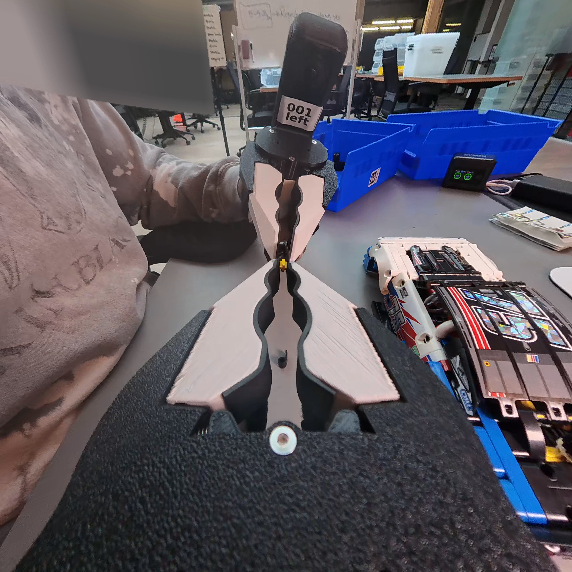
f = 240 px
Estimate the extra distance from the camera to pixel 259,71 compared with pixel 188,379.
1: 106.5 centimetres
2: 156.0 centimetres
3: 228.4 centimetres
3
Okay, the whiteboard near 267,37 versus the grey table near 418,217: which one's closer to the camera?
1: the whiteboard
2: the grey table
2
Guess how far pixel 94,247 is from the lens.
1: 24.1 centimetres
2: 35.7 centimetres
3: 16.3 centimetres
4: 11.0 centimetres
1
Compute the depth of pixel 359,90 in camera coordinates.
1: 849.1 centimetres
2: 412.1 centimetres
2
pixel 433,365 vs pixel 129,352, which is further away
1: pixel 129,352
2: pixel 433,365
1
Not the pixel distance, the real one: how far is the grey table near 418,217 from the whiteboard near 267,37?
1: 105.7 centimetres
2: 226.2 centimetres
2
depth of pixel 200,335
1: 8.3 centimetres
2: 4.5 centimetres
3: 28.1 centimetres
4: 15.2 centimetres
1
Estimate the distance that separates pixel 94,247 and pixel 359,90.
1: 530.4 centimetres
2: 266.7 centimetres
1
